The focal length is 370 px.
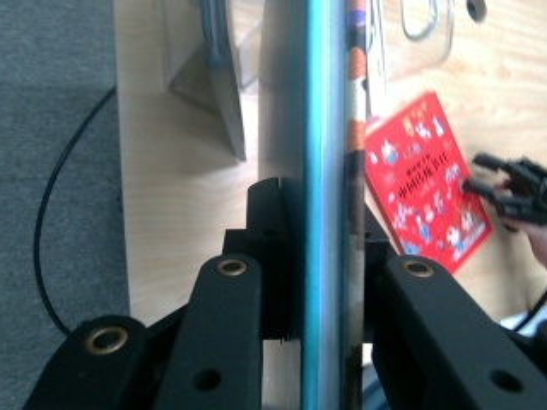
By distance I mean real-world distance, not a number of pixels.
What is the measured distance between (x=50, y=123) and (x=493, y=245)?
0.970 meters

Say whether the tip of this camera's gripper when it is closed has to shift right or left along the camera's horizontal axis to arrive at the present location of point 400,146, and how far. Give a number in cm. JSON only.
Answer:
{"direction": "right", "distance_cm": 16.5}

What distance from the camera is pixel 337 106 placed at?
70 mm

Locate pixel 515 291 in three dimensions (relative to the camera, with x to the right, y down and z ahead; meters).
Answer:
(0.412, 0.147, 0.641)

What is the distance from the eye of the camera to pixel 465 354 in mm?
53

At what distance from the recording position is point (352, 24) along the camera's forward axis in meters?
0.069

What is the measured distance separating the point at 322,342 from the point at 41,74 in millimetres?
1037

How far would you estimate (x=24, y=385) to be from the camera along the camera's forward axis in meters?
0.849

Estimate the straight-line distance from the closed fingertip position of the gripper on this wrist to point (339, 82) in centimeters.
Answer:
4.9

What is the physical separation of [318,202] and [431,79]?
56.5 cm

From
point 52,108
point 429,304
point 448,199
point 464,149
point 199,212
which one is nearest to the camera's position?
point 429,304

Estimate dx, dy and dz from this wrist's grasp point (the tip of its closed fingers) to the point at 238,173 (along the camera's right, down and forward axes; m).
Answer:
(-0.046, -0.037, 0.297)

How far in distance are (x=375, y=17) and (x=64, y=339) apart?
3.127 feet

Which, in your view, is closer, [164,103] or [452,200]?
[164,103]

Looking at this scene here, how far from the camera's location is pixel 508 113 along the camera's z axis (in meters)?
0.641

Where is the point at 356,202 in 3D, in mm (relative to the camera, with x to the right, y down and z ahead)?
(15, 0, 68)

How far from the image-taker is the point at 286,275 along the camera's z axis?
0.272ft

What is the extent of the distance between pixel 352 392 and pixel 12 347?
103.1cm

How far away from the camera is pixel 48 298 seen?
34.31 inches

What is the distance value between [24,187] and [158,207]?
2.206 feet

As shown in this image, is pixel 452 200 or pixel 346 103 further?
pixel 452 200

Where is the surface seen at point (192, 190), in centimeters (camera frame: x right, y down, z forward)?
(-8.5, -1.5, 38.5)

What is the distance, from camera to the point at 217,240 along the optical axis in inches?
15.65

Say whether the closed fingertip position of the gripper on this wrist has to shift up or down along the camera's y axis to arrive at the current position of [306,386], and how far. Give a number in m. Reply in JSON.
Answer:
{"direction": "down", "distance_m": 0.032}

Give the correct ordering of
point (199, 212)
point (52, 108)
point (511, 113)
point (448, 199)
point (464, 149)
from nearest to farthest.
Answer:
point (199, 212)
point (448, 199)
point (464, 149)
point (511, 113)
point (52, 108)

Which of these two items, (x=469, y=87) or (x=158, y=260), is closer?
(x=158, y=260)

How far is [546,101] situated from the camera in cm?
69.4
